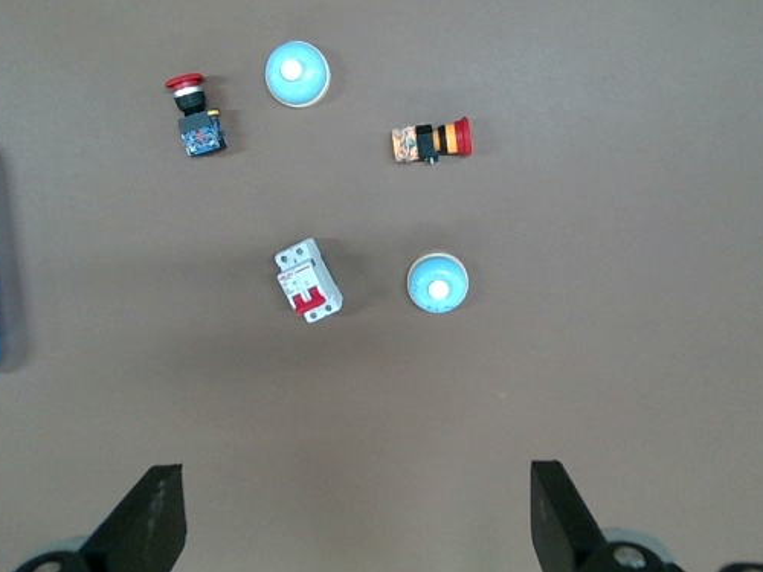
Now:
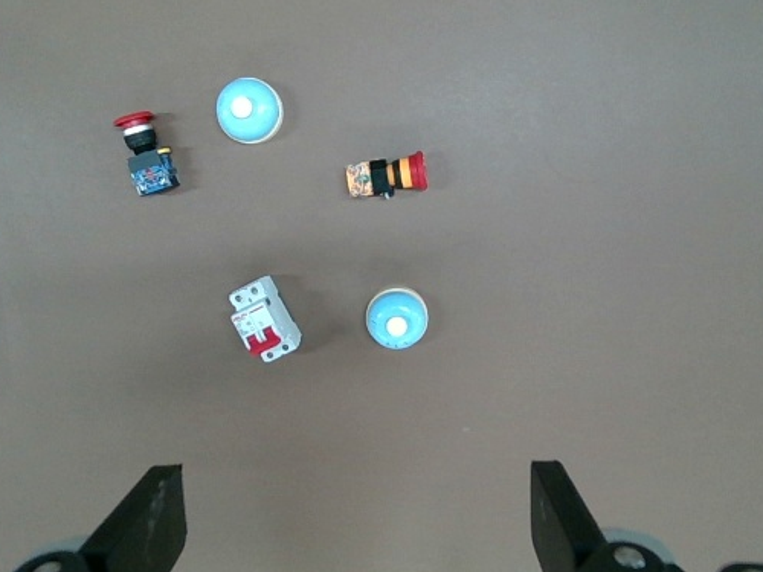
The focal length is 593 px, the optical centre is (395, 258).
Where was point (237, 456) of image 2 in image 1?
[277, 415]
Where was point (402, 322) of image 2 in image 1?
[443, 286]
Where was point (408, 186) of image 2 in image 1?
[452, 152]
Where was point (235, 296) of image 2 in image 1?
[281, 257]
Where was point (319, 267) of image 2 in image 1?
[362, 231]
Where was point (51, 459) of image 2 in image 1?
[97, 414]
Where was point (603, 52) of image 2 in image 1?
[651, 20]
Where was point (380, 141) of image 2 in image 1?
[426, 107]
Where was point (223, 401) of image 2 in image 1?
[265, 361]
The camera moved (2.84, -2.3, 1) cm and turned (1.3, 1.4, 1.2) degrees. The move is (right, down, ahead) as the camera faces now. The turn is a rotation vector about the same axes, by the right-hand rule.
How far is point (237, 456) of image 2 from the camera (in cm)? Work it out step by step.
Same point in image 1: (277, 415)
Lens distortion: small
Corrected for the turn = (277, 415) rotated by (-1.3, -1.4, -1.2) degrees = (265, 433)
Shift in x = 265 - 237 = 28 px
Pixels from centre = 265 - 395 = -130 px
Depth = (focal length · move right - pixels from centre · move ahead) / shift = (593 · 2.84 - (-130) · 1) / 28 = (1684.12 - (-130)) / 28 = 1814.12 / 28 = 64.8 cm
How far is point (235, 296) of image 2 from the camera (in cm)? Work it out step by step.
Same point in image 1: (281, 257)
Lens distortion: small
Corrected for the turn = (281, 257) rotated by (-1.3, -1.4, -1.2) degrees = (266, 273)
Shift in x = 266 - 235 = 31 px
Pixels from centre = 266 - 395 = -129 px
Depth = (focal length · move right - pixels from centre · move ahead) / shift = (593 · 2.84 - (-129) · 1) / 31 = (1684.12 - (-129)) / 31 = 1813.12 / 31 = 58.5 cm
